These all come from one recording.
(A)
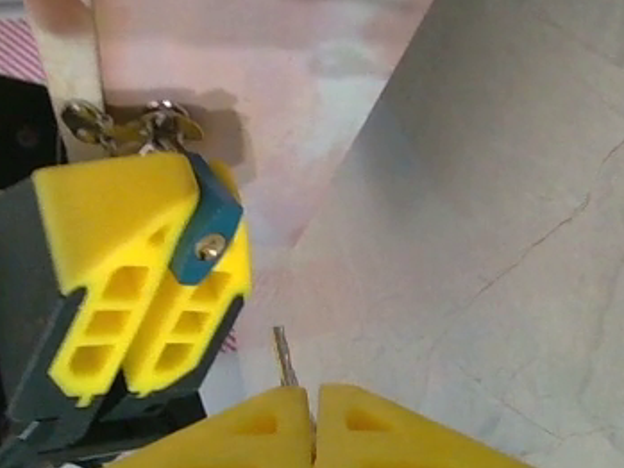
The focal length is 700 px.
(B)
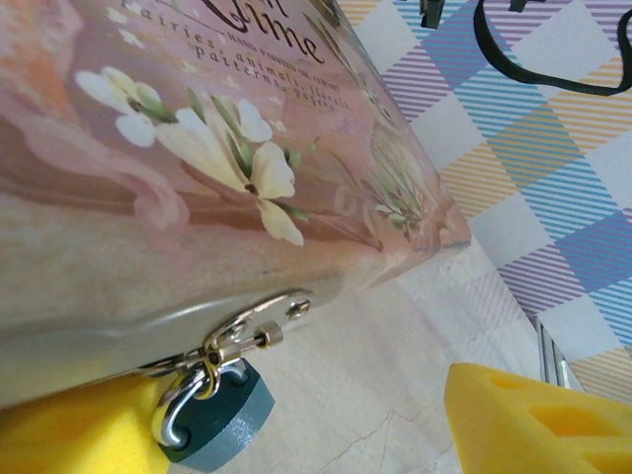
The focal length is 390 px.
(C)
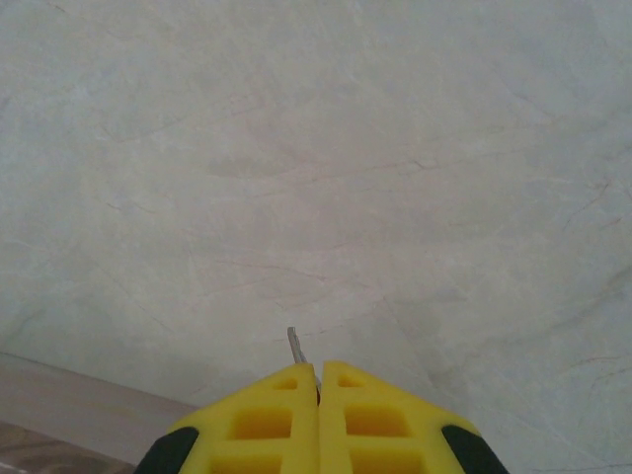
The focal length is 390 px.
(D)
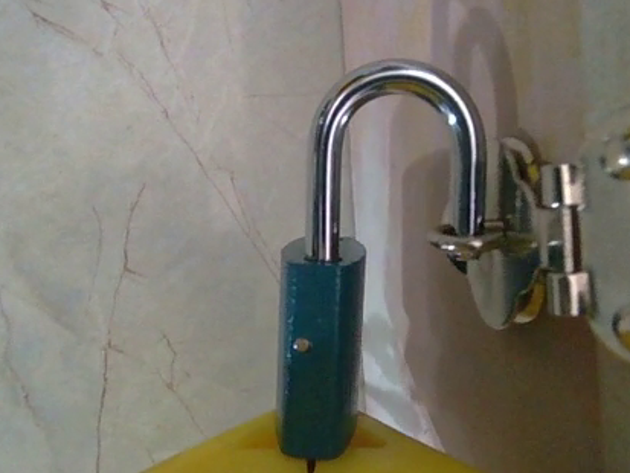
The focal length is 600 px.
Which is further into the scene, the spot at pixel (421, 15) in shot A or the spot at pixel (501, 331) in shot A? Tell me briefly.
The spot at pixel (501, 331) in shot A is the more distant one.
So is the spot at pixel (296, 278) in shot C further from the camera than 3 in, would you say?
Yep
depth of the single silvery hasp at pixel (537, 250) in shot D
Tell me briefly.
The single silvery hasp at pixel (537, 250) in shot D sits about 2.5 in away.
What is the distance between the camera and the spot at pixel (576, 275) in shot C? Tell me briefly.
It's about 6.1 in away.
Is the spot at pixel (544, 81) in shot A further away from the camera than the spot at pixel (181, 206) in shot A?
Yep
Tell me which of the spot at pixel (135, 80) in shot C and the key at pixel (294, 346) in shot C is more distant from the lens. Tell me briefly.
The farther one is the spot at pixel (135, 80) in shot C.
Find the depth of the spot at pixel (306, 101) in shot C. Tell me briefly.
Its depth is about 7.8 in.
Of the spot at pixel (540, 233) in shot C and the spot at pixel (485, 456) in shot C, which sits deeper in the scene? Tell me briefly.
I'd go with the spot at pixel (540, 233) in shot C.
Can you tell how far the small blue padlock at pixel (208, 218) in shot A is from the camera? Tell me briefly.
Its depth is about 6.5 in.
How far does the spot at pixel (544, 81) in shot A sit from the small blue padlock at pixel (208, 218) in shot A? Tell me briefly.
About 3.9 in apart.
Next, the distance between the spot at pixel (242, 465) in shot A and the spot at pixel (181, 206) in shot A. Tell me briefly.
About 3.8 in, straight-line.
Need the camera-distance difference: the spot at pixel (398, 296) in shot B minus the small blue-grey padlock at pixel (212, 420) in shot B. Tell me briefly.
Looks like 7.6 in.
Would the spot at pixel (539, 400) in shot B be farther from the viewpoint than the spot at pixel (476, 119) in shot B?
Nope
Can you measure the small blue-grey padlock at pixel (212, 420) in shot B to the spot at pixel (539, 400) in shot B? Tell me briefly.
I'd say 2.5 in.
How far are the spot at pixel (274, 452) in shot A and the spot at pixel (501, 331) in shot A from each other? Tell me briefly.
Straight line: 6.7 in.
